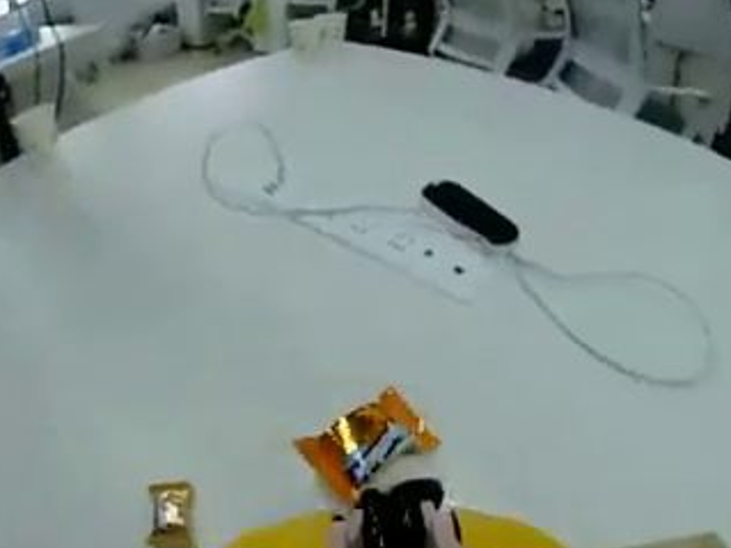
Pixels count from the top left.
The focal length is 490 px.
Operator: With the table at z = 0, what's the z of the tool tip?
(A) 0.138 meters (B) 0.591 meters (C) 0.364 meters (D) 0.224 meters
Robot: (A) 0.138 meters
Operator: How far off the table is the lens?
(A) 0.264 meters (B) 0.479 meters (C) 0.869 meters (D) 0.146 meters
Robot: (A) 0.264 meters
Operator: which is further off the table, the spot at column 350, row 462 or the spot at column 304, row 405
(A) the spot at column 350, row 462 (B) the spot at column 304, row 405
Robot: (A) the spot at column 350, row 462
